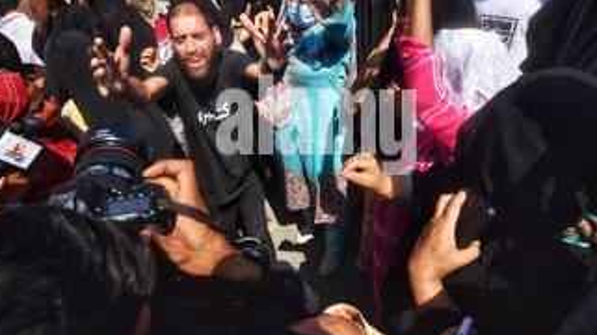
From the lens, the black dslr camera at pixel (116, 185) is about 0.81 meters away.
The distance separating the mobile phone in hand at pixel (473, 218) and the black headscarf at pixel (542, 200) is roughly 0.12 meters.
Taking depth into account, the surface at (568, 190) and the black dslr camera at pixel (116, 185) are 0.66 meters apart.
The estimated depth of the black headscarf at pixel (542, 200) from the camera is 0.81 meters.
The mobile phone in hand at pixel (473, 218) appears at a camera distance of 0.89 meters.
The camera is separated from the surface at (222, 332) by 0.71 meters.
